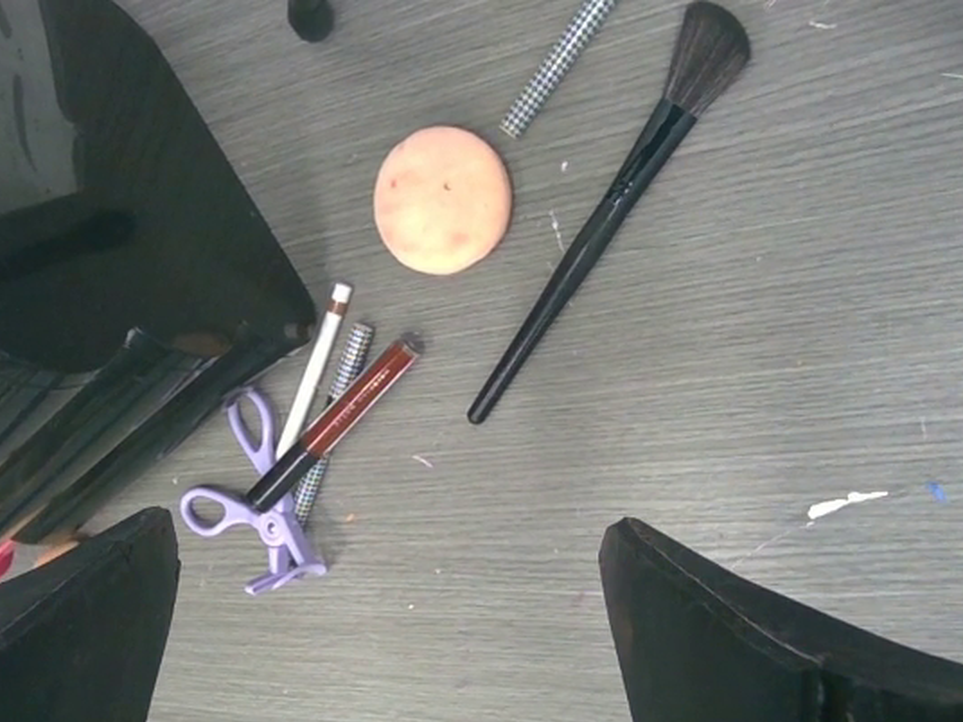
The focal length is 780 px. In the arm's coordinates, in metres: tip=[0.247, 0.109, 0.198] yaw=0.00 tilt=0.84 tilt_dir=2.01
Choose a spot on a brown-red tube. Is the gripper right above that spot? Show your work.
Brown-red tube: at (342, 410)
Going straight down, the gripper lands at: (590, 429)
Gap right in the picture ~ -0.106 m
Gap up in the picture ~ 0.006 m
Picture right, in the arm's axes = (cos(yaw), sin(yaw)) = (cos(0.00), sin(0.00)) = (1.000, 0.000)
Picture up, in the arm's axes = (-sin(yaw), cos(yaw)) = (0.000, 1.000)
Move = gap right * picture right + gap up * picture up = -0.106 * (1.000, 0.000) + 0.006 * (0.000, 1.000) = (-0.106, 0.006) m
Goal = tip + move = (0.247, 0.109) + (-0.106, 0.006) = (0.141, 0.115) m
Distance to move = sqrt((-0.106)**2 + 0.006**2) = 0.106 m
Lined up (within 0.02 m)? 0.106 >= 0.02, so no
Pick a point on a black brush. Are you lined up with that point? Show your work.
Black brush: at (593, 243)
Going straight down, the gripper lands at: (590, 429)
Gap right in the picture ~ 0.002 m
Gap up in the picture ~ 0.073 m
Picture right, in the arm's axes = (cos(yaw), sin(yaw)) = (cos(0.00), sin(0.00)) = (1.000, 0.000)
Picture up, in the arm's axes = (-sin(yaw), cos(yaw)) = (0.000, 1.000)
Move = gap right * picture right + gap up * picture up = 0.002 * (1.000, 0.000) + 0.073 * (0.000, 1.000) = (0.002, 0.073) m
Goal = tip + move = (0.247, 0.109) + (0.002, 0.073) = (0.249, 0.182) m
Distance to move = sqrt(0.002**2 + 0.073**2) = 0.073 m
Lined up (within 0.02 m)? 0.073 >= 0.02, so no
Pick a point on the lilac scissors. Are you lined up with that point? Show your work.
Lilac scissors: at (252, 516)
Going straight down, the gripper lands at: (590, 429)
Gap right in the picture ~ -0.159 m
Gap up in the picture ~ -0.048 m
Picture right, in the arm's axes = (cos(yaw), sin(yaw)) = (cos(0.00), sin(0.00)) = (1.000, 0.000)
Picture up, in the arm's axes = (-sin(yaw), cos(yaw)) = (0.000, 1.000)
Move = gap right * picture right + gap up * picture up = -0.159 * (1.000, 0.000) + (-0.048) * (0.000, 1.000) = (-0.159, -0.048) m
Goal = tip + move = (0.247, 0.109) + (-0.159, -0.048) = (0.088, 0.061) m
Distance to move = sqrt((-0.159)**2 + (-0.048)**2) = 0.166 m
Lined up (within 0.02 m)? 0.166 >= 0.02, so no
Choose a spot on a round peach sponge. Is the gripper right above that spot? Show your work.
Round peach sponge: at (442, 198)
Going straight down, the gripper lands at: (590, 429)
Gap right in the picture ~ -0.058 m
Gap up in the picture ~ 0.093 m
Picture right, in the arm's axes = (cos(yaw), sin(yaw)) = (cos(0.00), sin(0.00)) = (1.000, 0.000)
Picture up, in the arm's axes = (-sin(yaw), cos(yaw)) = (0.000, 1.000)
Move = gap right * picture right + gap up * picture up = -0.058 * (1.000, 0.000) + 0.093 * (0.000, 1.000) = (-0.058, 0.093) m
Goal = tip + move = (0.247, 0.109) + (-0.058, 0.093) = (0.189, 0.202) m
Distance to move = sqrt((-0.058)**2 + 0.093**2) = 0.110 m
Lined up (within 0.02 m)? 0.110 >= 0.02, so no
